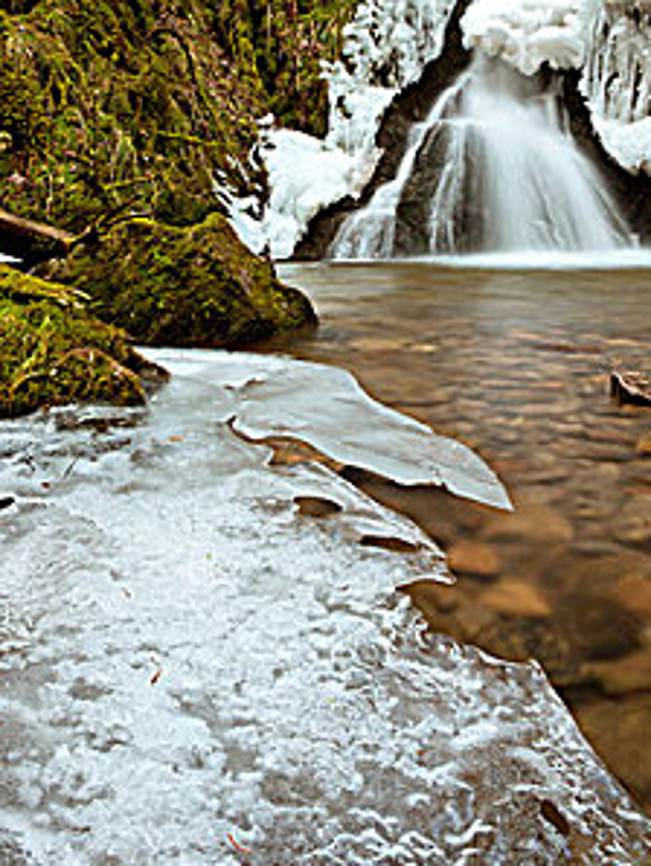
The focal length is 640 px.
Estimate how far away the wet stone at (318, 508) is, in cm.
195.0
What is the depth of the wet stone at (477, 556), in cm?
169.8
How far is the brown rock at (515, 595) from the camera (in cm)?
153.0
